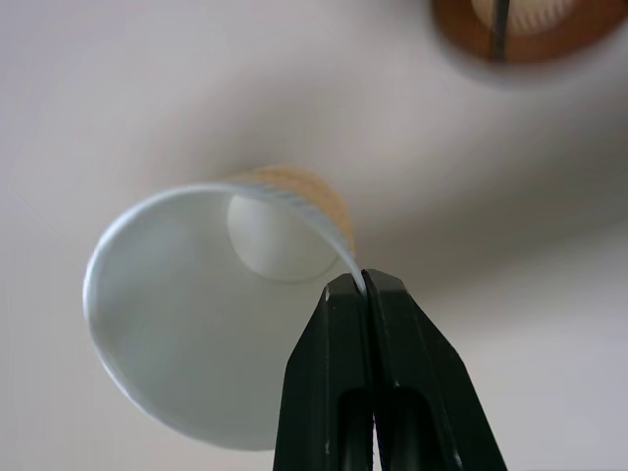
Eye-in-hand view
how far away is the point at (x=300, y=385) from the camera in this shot 6 cm
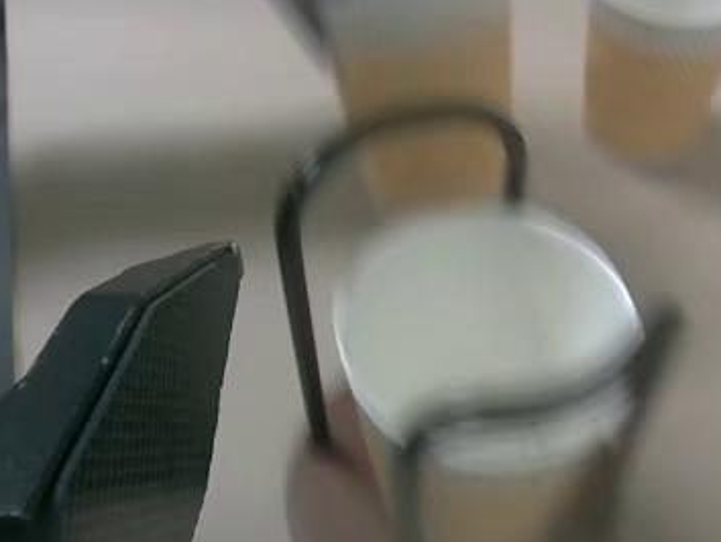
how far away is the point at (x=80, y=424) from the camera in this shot 7 cm
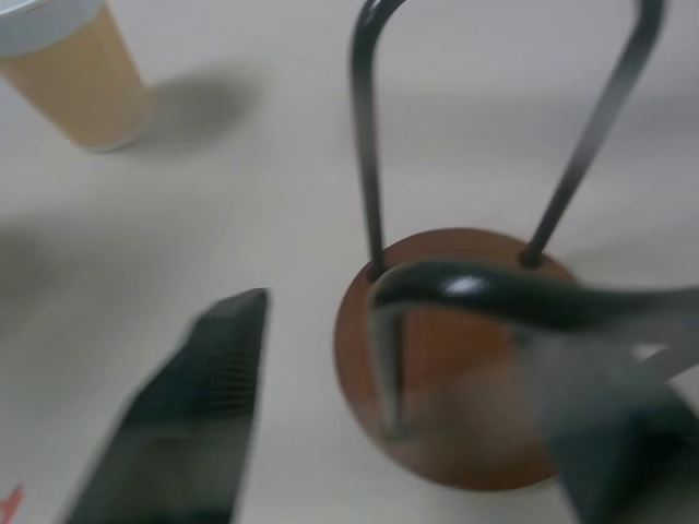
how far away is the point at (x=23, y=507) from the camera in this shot 17 cm
